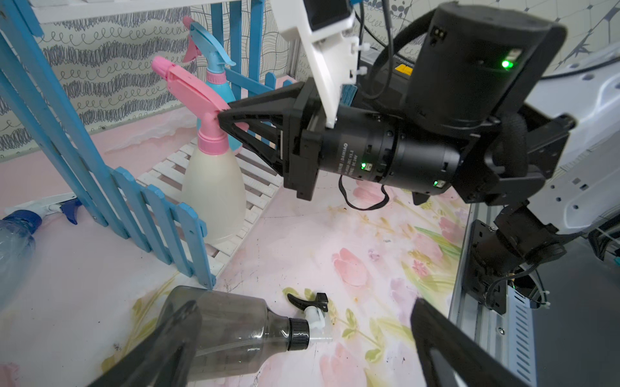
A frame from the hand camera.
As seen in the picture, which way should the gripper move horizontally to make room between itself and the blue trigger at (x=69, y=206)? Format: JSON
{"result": "right"}

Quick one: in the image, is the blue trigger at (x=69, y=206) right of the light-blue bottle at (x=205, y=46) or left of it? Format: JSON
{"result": "left"}

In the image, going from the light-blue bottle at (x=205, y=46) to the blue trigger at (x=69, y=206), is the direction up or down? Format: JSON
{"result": "down"}

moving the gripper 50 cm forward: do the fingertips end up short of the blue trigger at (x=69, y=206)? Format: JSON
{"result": false}

